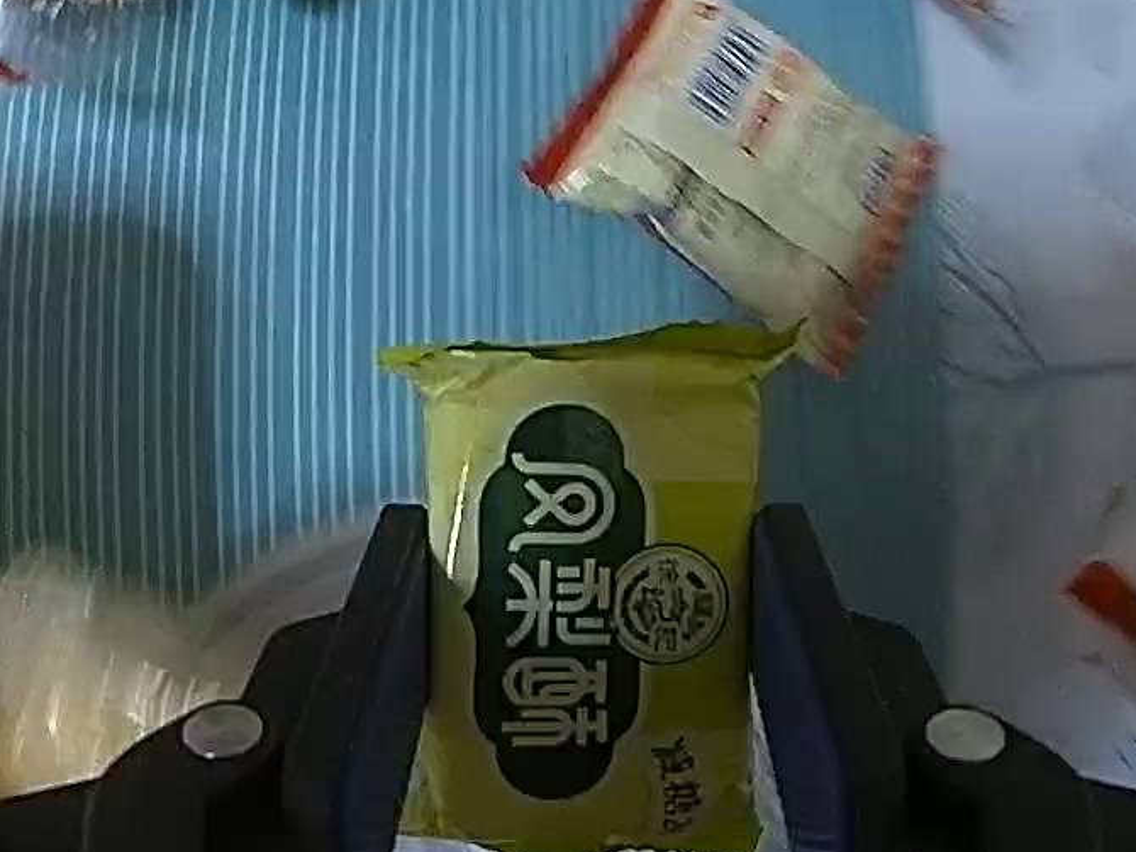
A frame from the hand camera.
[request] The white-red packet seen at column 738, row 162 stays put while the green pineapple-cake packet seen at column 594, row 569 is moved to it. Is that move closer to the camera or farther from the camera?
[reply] Farther.
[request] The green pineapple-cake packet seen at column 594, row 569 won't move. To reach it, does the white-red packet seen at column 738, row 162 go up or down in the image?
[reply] Down.
